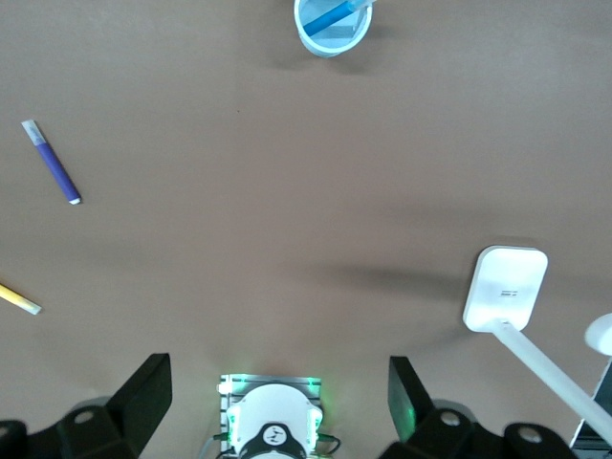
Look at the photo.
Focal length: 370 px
I want to know how far the point at [108, 393] is from the camera. Answer in inches. Number only. Answer: 28.1
Find out if the point at [72, 295] is farther than 33 inches from the camera Answer: no
Where along the depth axis is the point at [553, 212], counting from the camera in inches? Number only. Answer: 24.5
Which one is farther, camera-wise: the point at [557, 196] or the point at [40, 406]? Answer: point at [40, 406]
Camera-to-point at [483, 340] range in inches? Number only. Answer: 27.8
